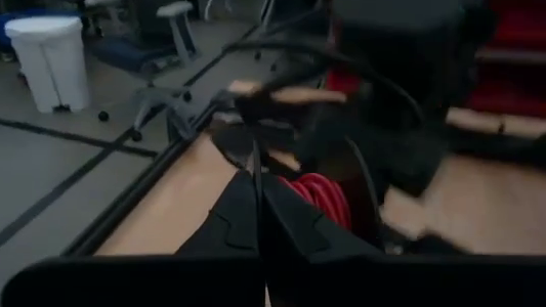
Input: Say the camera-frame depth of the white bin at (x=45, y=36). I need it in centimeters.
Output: 204.8 centimeters.
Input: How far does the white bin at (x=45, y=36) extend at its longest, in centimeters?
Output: 63.8 centimeters.
